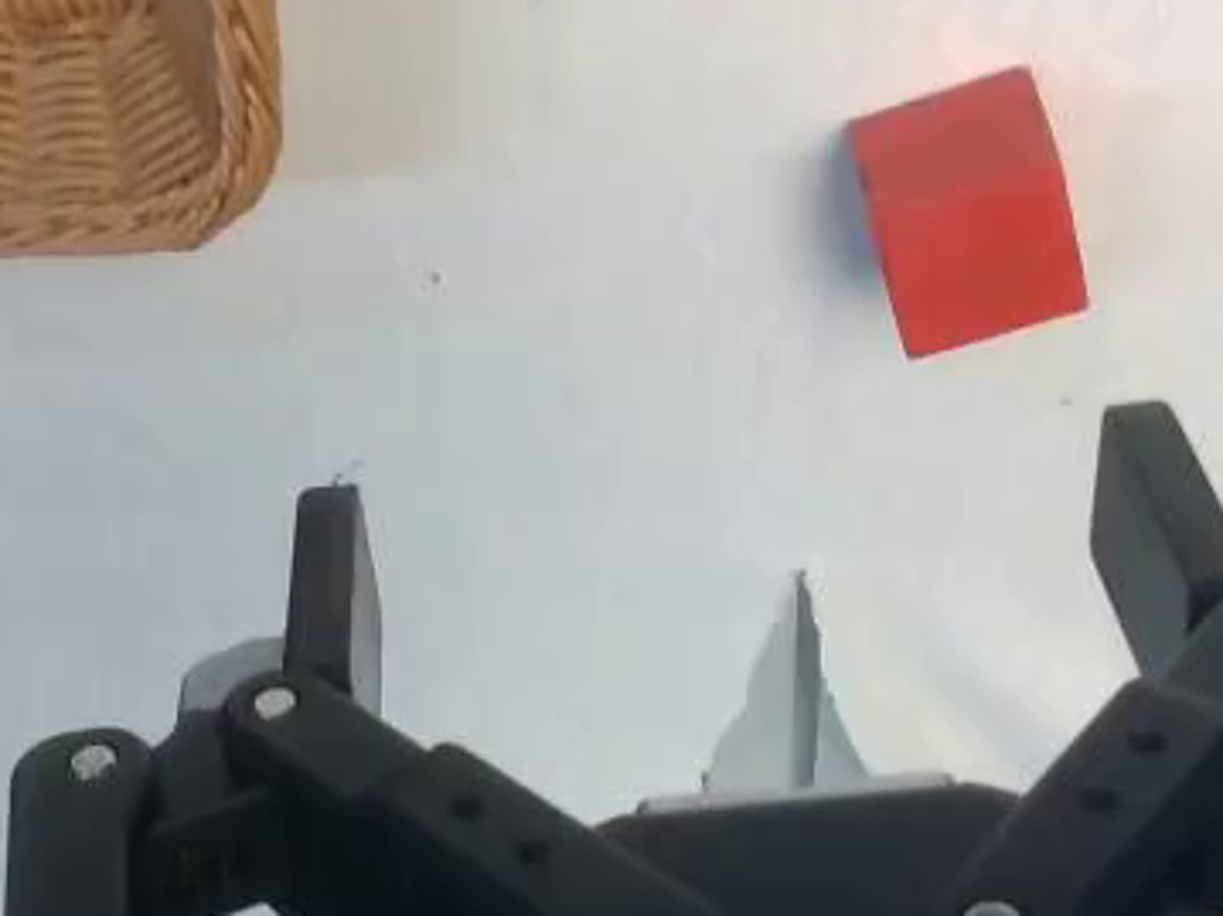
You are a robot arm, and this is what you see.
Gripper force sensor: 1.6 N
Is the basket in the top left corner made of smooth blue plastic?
No, it's tan and woven.
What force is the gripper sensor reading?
The gripper force sensor reads 1.6 N.
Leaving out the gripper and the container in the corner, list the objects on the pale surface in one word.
Block
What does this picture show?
A dark robot gripper with open fingers is over a pale surface, with a red block at the upper right and part of a wicker basket at the upper left.
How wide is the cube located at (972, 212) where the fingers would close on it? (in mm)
51 mm
